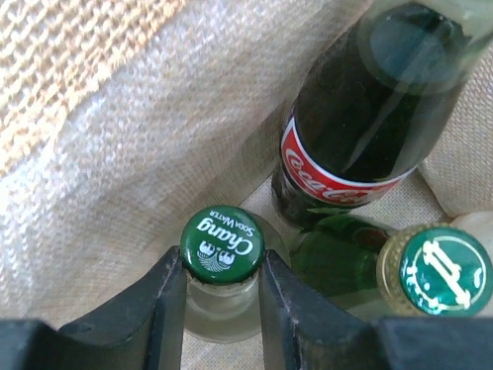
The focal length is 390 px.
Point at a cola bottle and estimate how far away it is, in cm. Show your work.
Location: (375, 102)
Edges: (337, 39), (448, 117)
Apparent span = √((448 - 337)² + (117 - 39)²) = 136 px
Real span ≈ 4.2 cm
Depth = focal length × real span / apparent span = 390 × 4.2 / 136 = 12.0 cm
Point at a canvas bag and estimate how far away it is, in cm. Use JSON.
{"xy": [150, 126], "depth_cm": 9.5}
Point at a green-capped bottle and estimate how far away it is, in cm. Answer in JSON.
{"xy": [428, 269], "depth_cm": 10.0}
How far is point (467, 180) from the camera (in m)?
0.218
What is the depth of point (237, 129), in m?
0.129
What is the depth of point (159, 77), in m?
0.086
